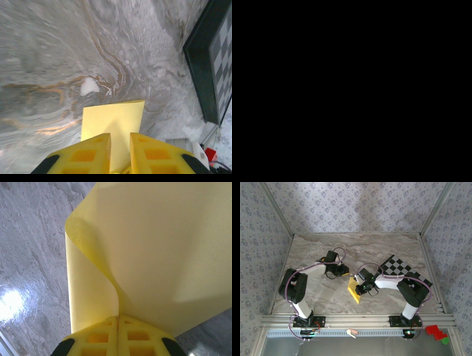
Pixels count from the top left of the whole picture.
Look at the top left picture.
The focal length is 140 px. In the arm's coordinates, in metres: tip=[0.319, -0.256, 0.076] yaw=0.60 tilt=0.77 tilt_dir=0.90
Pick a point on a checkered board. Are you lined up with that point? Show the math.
Checkered board: pixel (221, 54)
Spot straight below the gripper: (75, 112)
Offset right in the picture: about 0.307 m
Offset up in the picture: about 0.050 m
Picture right, in the arm's axes = (cos(yaw), sin(yaw)) = (cos(0.60), sin(0.60)) = (0.825, 0.565)
Picture up, in the arm's axes = (-sin(yaw), cos(yaw)) = (-0.565, 0.825)
Move = offset right * picture right + offset up * picture up = 0.307 * (0.825, 0.565) + 0.050 * (-0.565, 0.825) = (0.225, 0.215) m
New position = tip + move = (0.319, -0.256) + (0.225, 0.215) = (0.544, -0.041) m
Length of the move = sqrt(0.225^2 + 0.215^2) = 0.311 m
Lined up (within 0.02 m)? 0.311 >= 0.02, so no
